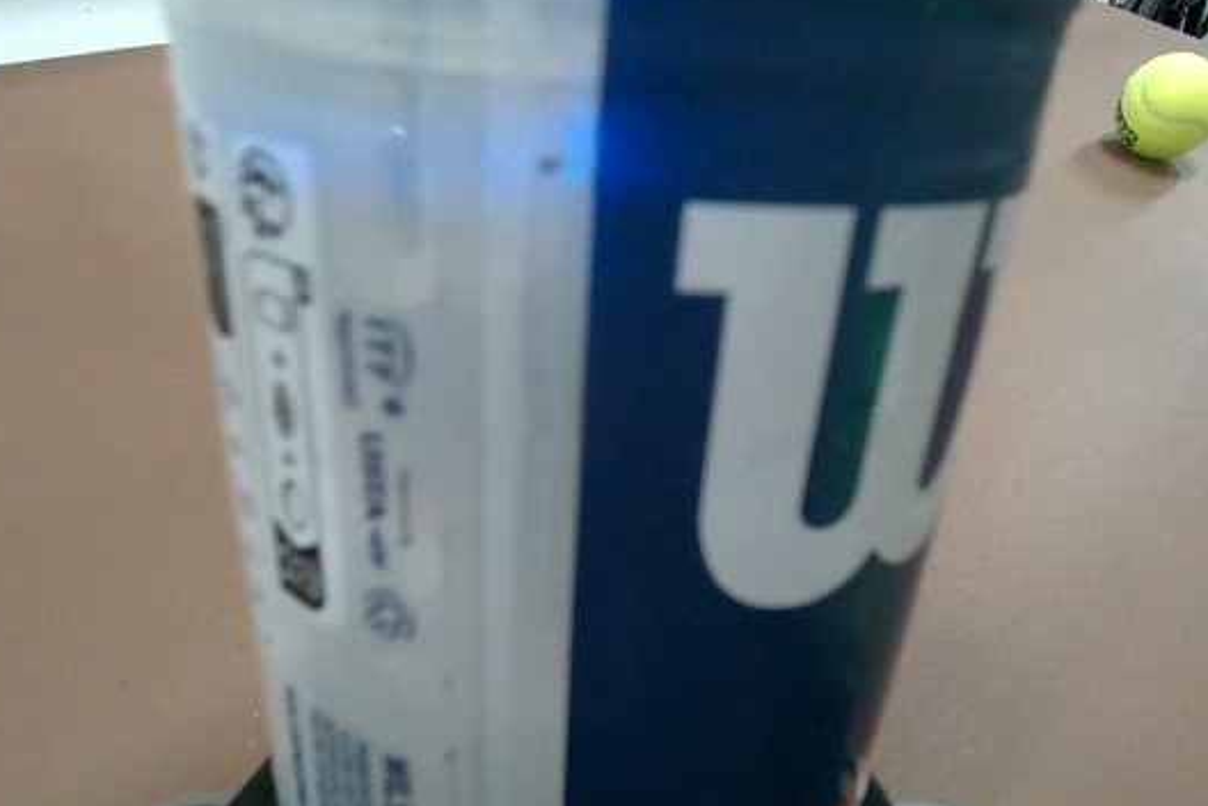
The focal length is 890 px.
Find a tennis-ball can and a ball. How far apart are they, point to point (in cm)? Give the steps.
Tennis-ball can: at (605, 184), depth ≈ 6.1 cm
Ball: at (1172, 101), depth ≈ 59.2 cm
Gap in the image plane ≈ 41.9 cm
Depth gap = 59.2 - 6.1 = 53.1 cm
Distance = sqrt(gap in the image plane^2 + depth gap^2) = sqrt(41.9^2 + 53.1^2) = 67.6 cm
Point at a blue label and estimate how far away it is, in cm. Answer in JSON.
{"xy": [822, 101], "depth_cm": 6.1}
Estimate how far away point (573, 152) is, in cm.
6.0
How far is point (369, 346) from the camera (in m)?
0.068
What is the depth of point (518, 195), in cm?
6.1
